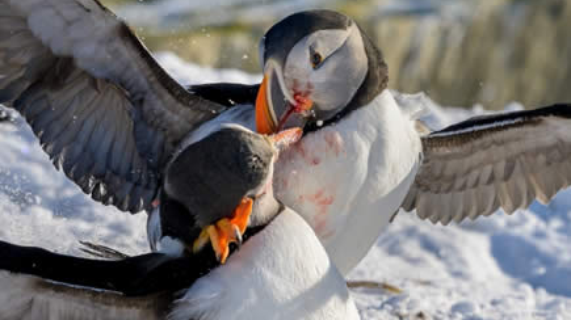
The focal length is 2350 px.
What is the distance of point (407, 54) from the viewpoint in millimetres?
20503

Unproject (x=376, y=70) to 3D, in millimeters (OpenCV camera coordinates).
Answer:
(331, -329, 8592)

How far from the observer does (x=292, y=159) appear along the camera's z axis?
27.0ft

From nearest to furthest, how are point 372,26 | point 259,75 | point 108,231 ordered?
1. point 108,231
2. point 259,75
3. point 372,26

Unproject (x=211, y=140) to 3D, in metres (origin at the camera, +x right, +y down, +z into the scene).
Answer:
(-0.21, -0.06, 6.84)

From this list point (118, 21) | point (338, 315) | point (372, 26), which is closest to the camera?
point (338, 315)

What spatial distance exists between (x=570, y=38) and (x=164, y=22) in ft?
16.5

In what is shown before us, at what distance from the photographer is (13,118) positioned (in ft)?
39.3

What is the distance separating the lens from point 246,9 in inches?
795

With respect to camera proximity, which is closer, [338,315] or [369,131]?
[338,315]

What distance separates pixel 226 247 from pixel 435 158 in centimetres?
340

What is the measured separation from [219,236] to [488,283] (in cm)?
490

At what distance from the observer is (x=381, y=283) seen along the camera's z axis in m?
10.6

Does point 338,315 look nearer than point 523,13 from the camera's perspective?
Yes

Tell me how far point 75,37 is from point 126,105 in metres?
0.54

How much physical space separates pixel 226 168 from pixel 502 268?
545cm

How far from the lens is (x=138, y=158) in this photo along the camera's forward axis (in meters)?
9.15

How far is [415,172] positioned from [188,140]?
973 mm

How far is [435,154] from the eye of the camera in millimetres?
9801

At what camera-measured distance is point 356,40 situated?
852cm

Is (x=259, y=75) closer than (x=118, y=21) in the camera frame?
No

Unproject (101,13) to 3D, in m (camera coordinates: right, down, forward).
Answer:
(-0.64, -0.51, 8.15)

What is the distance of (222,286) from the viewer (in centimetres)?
654
